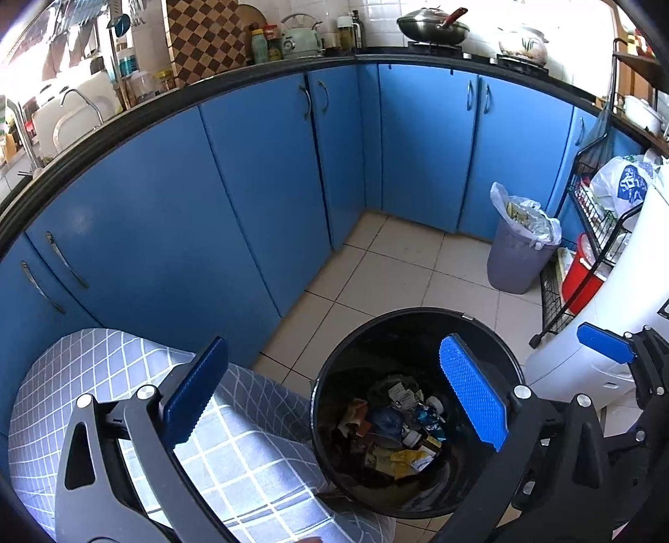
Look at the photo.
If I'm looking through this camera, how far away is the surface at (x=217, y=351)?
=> The camera is 9.0 cm from the surface at (x=217, y=351).
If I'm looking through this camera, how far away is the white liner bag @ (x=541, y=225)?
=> The camera is 68.0 cm from the white liner bag @ (x=541, y=225).
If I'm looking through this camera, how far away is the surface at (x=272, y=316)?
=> The camera is 81.2 cm from the surface at (x=272, y=316).
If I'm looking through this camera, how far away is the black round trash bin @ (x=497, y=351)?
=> The camera is 23.6 cm from the black round trash bin @ (x=497, y=351).
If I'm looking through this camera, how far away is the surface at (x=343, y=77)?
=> The camera is 71.4 cm from the surface at (x=343, y=77).
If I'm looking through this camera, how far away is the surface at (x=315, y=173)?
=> The camera is 78.8 cm from the surface at (x=315, y=173).
